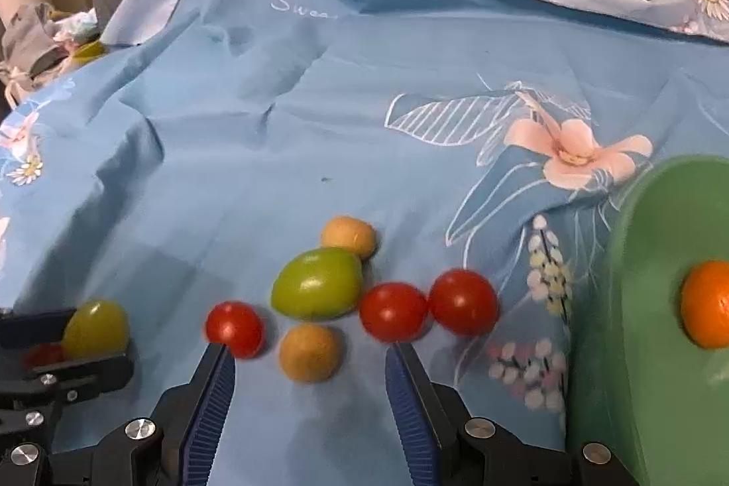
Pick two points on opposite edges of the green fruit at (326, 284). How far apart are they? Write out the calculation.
Actual size ≈ 4.2 cm
Edges: (273, 284), (362, 284)
Apparent size = 362 − 273 = 89 px
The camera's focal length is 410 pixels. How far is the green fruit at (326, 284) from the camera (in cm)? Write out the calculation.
Depth = focal length × actual size ÷ apparent size = 410 × 4.2 ÷ 89 = 19.3 cm
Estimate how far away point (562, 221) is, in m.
0.17
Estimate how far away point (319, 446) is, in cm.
15.7
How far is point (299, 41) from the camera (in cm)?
37.1
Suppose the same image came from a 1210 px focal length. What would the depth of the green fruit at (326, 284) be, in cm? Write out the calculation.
Depth = focal length × actual size ÷ apparent size = 1210 × 4.2 ÷ 89 = 57.1 cm
